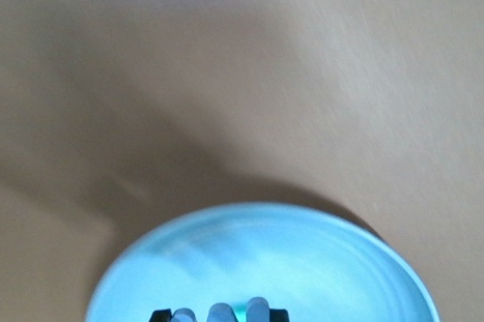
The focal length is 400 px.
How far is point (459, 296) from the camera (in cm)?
22.9
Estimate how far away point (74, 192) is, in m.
0.21
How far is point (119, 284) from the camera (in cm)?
21.2
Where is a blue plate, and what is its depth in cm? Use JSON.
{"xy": [361, 308], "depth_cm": 22.9}
